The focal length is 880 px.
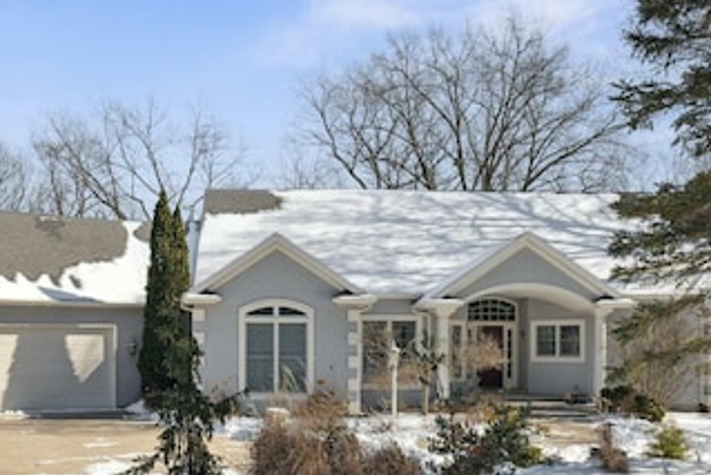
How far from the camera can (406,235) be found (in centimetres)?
2297

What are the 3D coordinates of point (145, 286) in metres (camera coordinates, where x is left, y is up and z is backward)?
(5.21, -1.22, -21.52)

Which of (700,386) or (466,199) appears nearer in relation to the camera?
(700,386)

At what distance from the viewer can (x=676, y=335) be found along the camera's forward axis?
12953 millimetres

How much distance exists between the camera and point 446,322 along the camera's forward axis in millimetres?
19864

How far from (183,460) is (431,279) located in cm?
1293

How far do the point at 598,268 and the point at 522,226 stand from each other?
2.46 metres

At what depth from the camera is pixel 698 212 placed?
396 inches

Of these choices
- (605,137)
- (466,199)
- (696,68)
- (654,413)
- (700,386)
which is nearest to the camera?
(696,68)

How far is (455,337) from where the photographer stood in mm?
20860

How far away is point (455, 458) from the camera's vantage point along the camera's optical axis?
9.74 metres

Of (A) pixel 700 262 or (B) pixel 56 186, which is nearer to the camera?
(A) pixel 700 262

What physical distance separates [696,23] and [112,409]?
630 inches

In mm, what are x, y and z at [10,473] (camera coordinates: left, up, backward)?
(4715, -3228, -11668)

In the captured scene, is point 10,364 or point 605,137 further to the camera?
point 605,137

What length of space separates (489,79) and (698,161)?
24.4 meters

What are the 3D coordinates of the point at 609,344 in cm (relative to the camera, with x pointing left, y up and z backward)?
(-573, -244, -2064)

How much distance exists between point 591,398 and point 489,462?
1093cm

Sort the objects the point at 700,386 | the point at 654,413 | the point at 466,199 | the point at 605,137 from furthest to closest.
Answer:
the point at 605,137 → the point at 466,199 → the point at 700,386 → the point at 654,413

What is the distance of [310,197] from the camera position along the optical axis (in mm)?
24837

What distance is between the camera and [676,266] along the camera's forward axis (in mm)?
11310

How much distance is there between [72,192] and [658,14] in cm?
3311

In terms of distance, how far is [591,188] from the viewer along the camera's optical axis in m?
35.5
